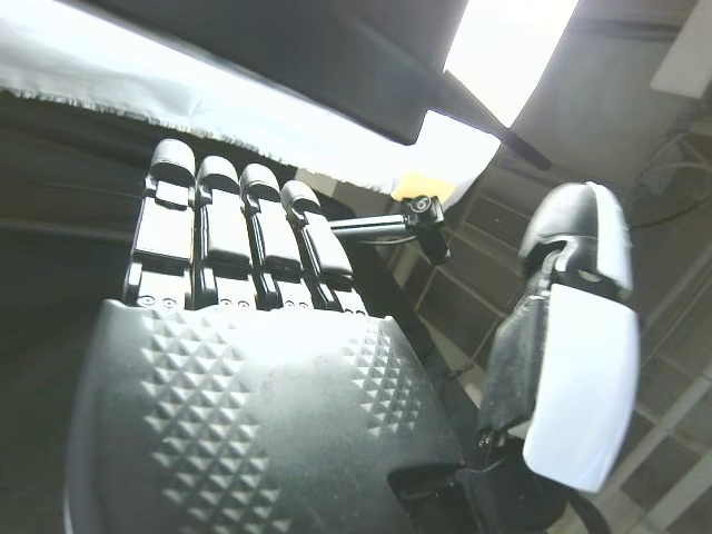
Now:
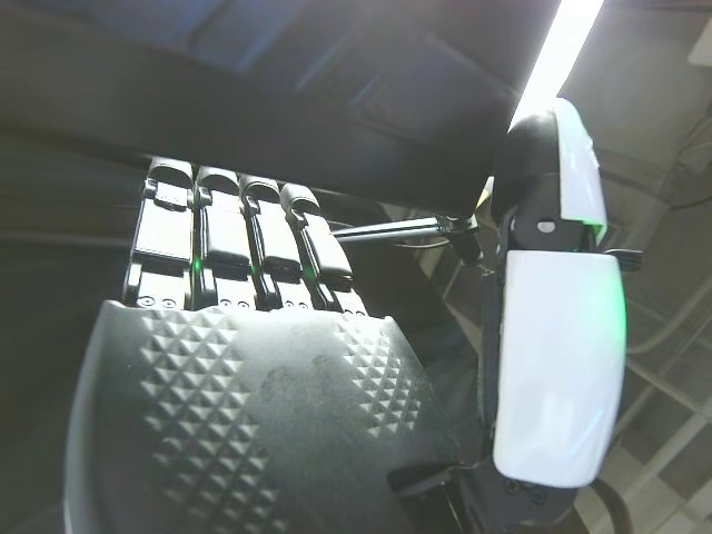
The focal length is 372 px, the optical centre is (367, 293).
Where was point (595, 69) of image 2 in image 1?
[563, 91]
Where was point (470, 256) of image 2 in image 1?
[436, 254]
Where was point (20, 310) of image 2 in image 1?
out of view
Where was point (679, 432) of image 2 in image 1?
[640, 444]
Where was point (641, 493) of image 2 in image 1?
[604, 505]
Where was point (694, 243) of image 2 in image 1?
[654, 260]
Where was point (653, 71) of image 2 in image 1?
[617, 95]
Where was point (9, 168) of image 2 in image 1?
out of view
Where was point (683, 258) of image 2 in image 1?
[644, 275]
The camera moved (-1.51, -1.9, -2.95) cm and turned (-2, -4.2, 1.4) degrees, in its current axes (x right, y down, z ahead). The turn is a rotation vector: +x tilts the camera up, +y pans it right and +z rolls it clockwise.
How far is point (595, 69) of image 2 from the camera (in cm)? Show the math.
Match in image 1: (563, 91)
Lens distortion: too large to triangulate
Depth ≈ 171.9 cm
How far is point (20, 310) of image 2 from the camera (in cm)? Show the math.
Match in image 1: out of view, so can't triangulate
Depth ≈ 47.4 cm
